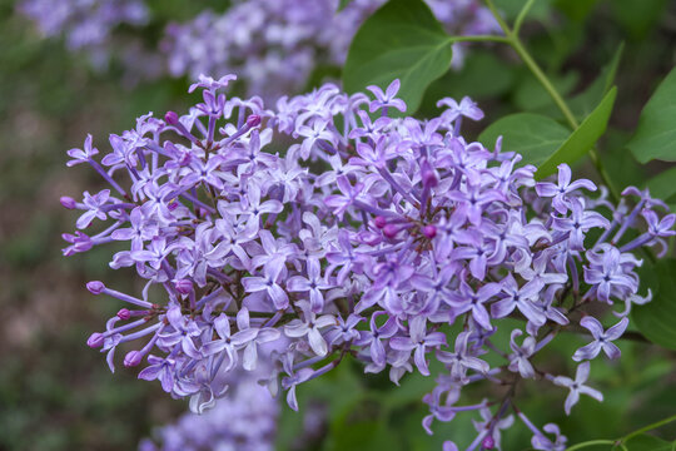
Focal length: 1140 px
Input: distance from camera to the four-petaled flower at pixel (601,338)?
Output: 32.9cm
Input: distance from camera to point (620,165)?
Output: 42.4cm
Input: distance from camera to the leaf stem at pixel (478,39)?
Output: 39.2cm
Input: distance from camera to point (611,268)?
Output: 32.4cm
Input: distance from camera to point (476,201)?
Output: 30.6cm
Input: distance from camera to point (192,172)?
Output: 33.2cm
